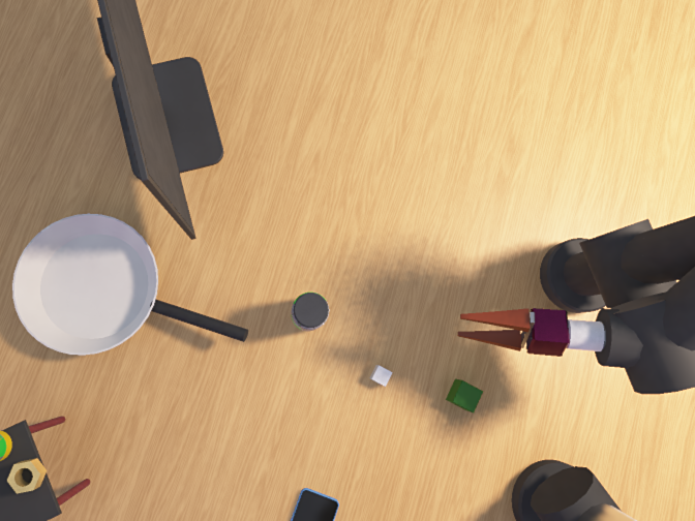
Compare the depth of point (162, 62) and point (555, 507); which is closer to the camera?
point (555, 507)
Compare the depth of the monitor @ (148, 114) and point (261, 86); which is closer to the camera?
the monitor @ (148, 114)
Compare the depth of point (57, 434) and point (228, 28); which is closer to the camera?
point (57, 434)
